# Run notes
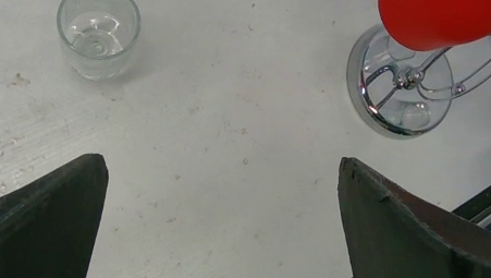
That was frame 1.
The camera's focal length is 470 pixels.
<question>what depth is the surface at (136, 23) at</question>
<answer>39.6 centimetres.</answer>
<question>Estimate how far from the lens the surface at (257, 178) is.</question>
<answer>Estimated at 53.3 centimetres.</answer>
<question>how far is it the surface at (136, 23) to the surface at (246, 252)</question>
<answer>Roughly 27.1 centimetres in a straight line.</answer>
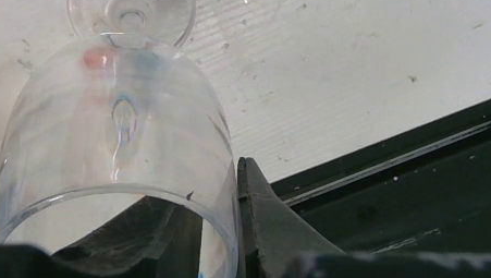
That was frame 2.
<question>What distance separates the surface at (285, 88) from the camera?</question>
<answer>Around 30.0 centimetres.</answer>
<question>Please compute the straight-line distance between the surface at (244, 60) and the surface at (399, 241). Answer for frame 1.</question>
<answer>Straight line: 46.2 centimetres.</answer>
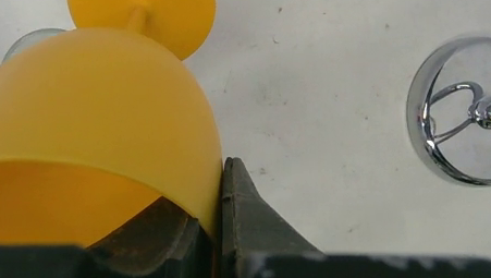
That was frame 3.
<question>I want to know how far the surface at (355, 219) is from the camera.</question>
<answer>It's about 46.1 centimetres away.</answer>
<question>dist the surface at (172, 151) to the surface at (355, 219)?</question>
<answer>It's about 38.6 centimetres.</answer>
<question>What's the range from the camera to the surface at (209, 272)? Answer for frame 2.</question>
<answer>Close to 12.7 centimetres.</answer>
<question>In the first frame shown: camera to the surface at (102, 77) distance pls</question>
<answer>Somewhere near 47.7 centimetres.</answer>
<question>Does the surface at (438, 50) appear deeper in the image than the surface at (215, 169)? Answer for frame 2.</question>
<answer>Yes</answer>
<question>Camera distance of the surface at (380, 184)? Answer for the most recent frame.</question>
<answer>Somewhere near 46.2 centimetres.</answer>
